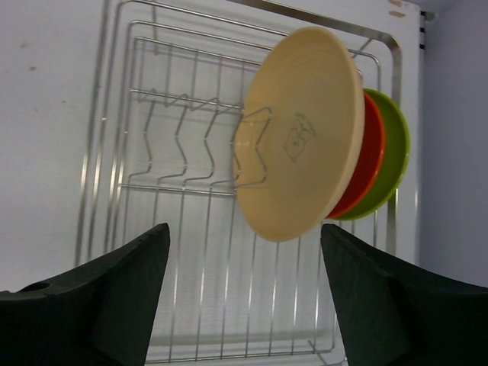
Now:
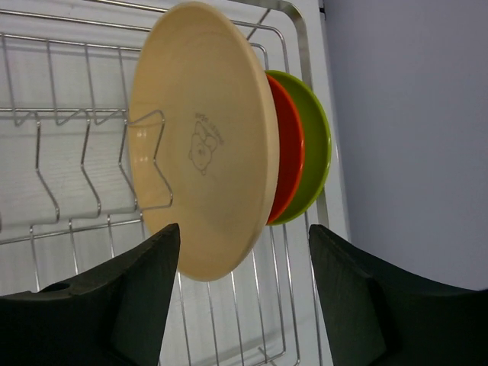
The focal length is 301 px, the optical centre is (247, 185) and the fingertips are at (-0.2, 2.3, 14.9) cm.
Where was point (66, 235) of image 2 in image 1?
[179, 194]
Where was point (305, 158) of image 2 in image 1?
[381, 166]
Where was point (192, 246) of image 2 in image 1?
[272, 218]
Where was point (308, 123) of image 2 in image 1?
[391, 137]
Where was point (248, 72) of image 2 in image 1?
[347, 83]
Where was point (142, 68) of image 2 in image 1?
[261, 75]
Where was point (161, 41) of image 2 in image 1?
[279, 55]
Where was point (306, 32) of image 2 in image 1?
[401, 62]
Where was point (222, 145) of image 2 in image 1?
[314, 138]
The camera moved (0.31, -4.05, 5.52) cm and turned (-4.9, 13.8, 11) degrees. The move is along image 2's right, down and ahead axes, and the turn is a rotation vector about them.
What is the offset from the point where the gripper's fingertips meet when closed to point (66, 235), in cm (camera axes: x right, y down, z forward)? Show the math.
Match in image 1: (179, 194)
Lens distortion: small
Corrected for the turn = (179, 194) rotated by (4.9, -13.8, -11) degrees = (98, 189)
Disparity in y = 189 − 235 = -46 px
Pixels from centre = 189 − 185 = 4 px
Depth = (focal length × move down − pixels from centre × move ahead) / disparity = (301 × (-4.05) − 4 × 5.52) / (-46) = (-1219.05 − 22.08) / (-46) = -1241.13 / (-46) = 27.0 cm
Right of the camera ≈ -16.4 cm
Down from the camera ≈ 4.6 cm
From the fingertips = (right, down, depth) − fingertips = (-16.4, 4.6, 27.0) − (-0.2, 2.3, 14.9) = (-16.2, 2.3, 12.1) cm
Between the fingers? no
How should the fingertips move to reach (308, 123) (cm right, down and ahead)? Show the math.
Match in image 1: (391, 137)
Lens distortion: small
Corrected for the turn = (391, 137) rotated by (4.9, -13.8, -11) degrees = (299, 96)
Disparity in y = 96 − 123 = -27 px
Pixels from centre = 96 − 185 = -89 px
Depth = (focal length × move down − pixels from centre × move ahead) / disparity = (301 × (-4.05) − (-89) × 5.52) / (-27) = (-1219.05 − (-491.28)) / (-27) = -727.77 / (-27) = 27.0 cm
Right of the camera = (x − centre x) × depth / focal length = (308 − 247) × 27.0 / 301 = 5.5 cm
Down from the camera = (y − centre y) × depth / focal length = (123 − 185) × 27.0 / 301 = -5.6 cm
From the fingertips = (right, down, depth) − fingertips = (5.5, -5.6, 27.0) − (-0.2, 2.3, 14.9) = (5.7, -7.9, 12.1) cm
Between the fingers? no
